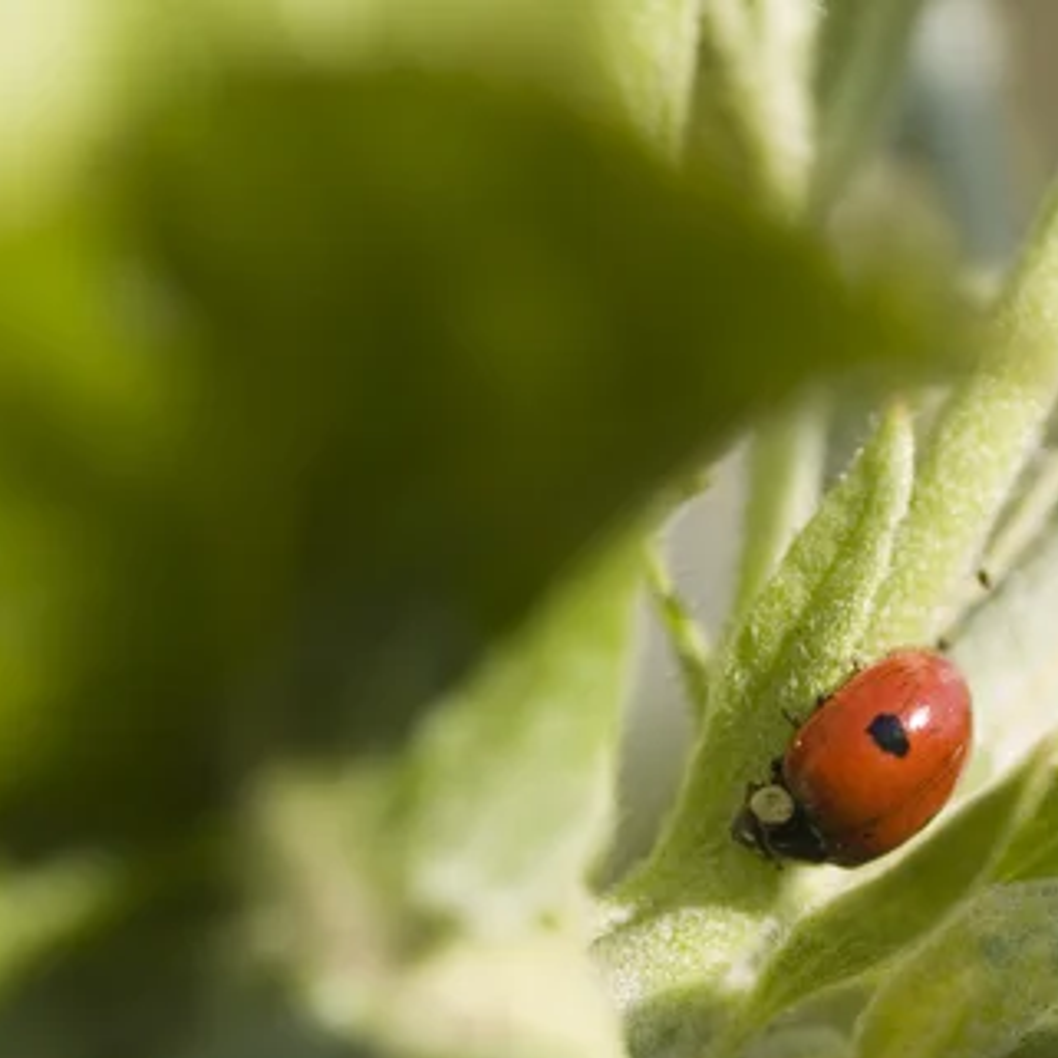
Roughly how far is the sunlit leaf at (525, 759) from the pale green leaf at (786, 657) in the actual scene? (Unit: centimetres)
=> 1.4 cm
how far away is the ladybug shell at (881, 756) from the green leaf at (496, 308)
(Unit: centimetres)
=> 2.5 cm
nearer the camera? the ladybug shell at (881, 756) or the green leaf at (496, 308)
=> The green leaf
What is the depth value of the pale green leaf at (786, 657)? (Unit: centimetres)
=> 8.1 cm
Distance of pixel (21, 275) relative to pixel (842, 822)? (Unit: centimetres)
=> 3.0 cm
